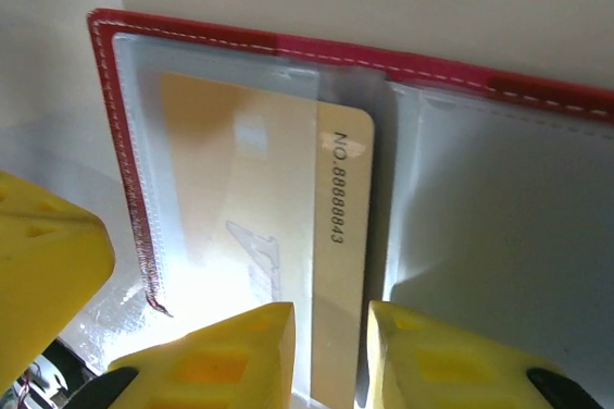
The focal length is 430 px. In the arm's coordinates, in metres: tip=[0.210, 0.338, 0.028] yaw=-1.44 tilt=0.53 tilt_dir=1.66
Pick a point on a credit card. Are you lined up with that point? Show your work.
Credit card: at (345, 270)
Spot straight below the gripper: (348, 302)
Error right in the image: about -0.002 m
Error up in the image: about 0.008 m
Image right, in the arm's axes = (cos(yaw), sin(yaw)) = (cos(-1.44), sin(-1.44)) = (0.130, -0.991)
Image up, in the arm's axes = (-sin(yaw), cos(yaw)) = (0.991, 0.130)
Move = error right * image right + error up * image up = -0.002 * (0.130, -0.991) + 0.008 * (0.991, 0.130) = (0.008, 0.003) m
Goal = tip + move = (0.210, 0.338) + (0.008, 0.003) = (0.218, 0.341) m
Distance to move = sqrt(0.008^2 + 0.003^2) = 0.009 m
Lined up (within 0.02 m)? 0.009 < 0.02, so yes
